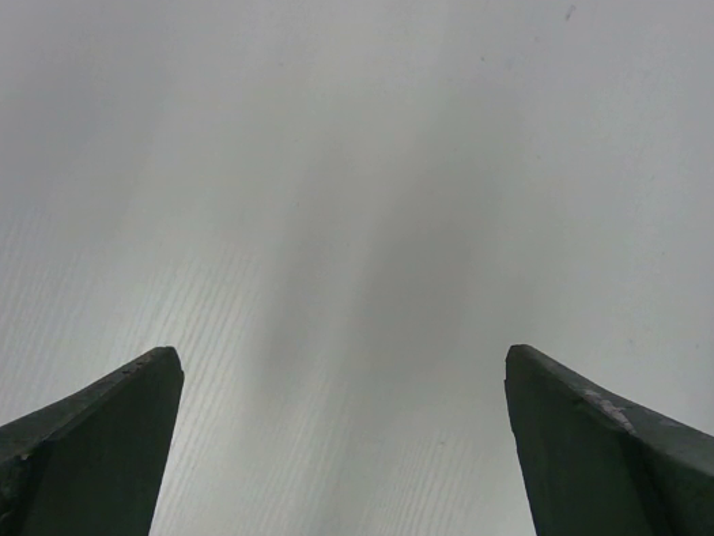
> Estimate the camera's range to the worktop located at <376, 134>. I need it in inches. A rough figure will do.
13
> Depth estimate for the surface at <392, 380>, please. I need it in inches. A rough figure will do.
13
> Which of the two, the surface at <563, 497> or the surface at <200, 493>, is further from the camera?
surface at <200, 493>
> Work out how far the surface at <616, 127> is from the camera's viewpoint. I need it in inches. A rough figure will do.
14
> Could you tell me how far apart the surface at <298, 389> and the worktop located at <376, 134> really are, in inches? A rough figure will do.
6
